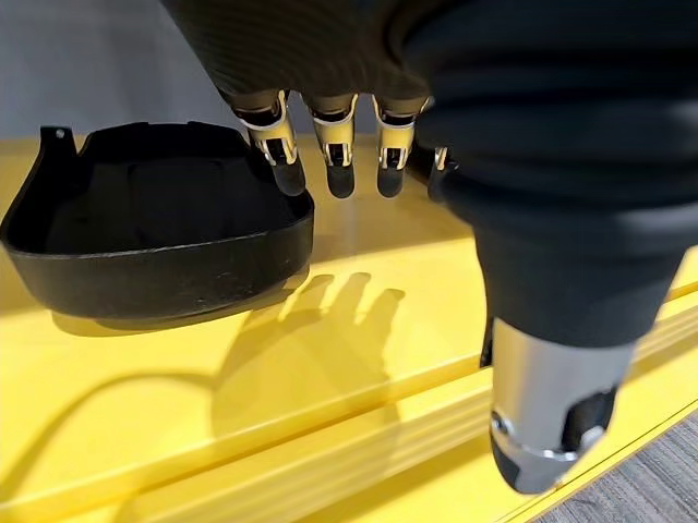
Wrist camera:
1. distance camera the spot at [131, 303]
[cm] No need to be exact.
About 16 cm
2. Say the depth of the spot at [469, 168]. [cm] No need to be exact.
About 6 cm
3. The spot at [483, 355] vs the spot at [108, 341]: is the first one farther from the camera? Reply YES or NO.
NO
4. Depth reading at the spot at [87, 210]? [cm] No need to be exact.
About 24 cm
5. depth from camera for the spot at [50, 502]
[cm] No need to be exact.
About 11 cm
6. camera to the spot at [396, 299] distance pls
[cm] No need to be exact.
About 21 cm
